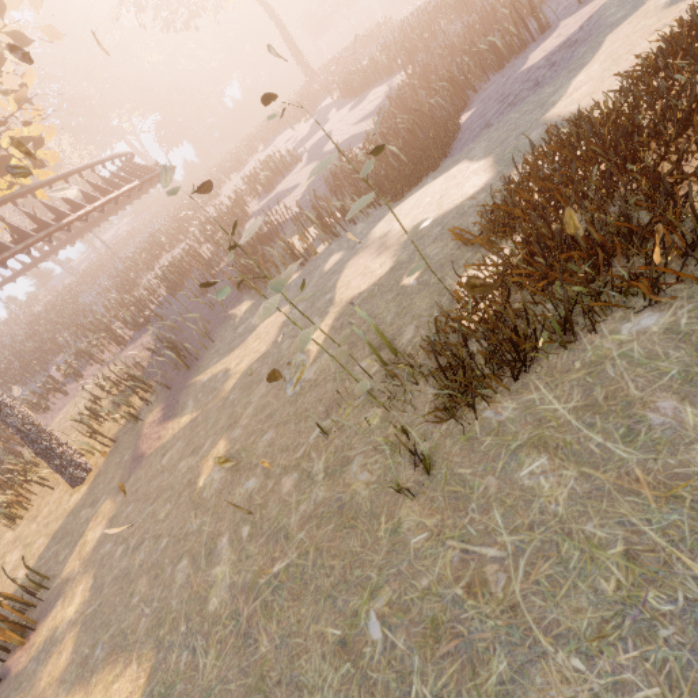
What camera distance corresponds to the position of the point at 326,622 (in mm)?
3612

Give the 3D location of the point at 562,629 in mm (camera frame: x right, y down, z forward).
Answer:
(1217, 1606, 2515)

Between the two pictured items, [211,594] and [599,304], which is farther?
[211,594]

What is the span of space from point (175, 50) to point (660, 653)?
309ft

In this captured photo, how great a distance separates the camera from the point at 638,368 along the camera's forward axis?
10.6 feet

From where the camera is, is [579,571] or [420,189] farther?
[420,189]

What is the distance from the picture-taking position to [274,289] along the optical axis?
181 inches

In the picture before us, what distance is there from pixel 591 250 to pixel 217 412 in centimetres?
783

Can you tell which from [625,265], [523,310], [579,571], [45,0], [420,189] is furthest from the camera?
[45,0]

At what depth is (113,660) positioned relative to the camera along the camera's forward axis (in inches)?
212

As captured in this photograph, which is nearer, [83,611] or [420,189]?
[83,611]

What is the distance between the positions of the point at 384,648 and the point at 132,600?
488cm

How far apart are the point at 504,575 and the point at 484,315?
8.20 ft

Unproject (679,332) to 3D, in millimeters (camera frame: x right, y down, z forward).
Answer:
(2353, -119, 3220)

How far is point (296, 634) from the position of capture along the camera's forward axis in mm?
3733

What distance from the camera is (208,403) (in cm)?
1062

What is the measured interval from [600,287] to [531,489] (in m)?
1.82

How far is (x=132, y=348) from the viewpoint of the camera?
1917cm

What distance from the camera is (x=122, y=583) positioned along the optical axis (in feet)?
22.6

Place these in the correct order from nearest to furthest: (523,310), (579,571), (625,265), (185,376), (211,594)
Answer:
(579,571), (625,265), (523,310), (211,594), (185,376)

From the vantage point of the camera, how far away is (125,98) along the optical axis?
65981 millimetres

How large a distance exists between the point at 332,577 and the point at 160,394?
1164 centimetres

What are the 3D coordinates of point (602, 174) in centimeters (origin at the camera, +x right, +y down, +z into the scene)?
(276, -191, 492)
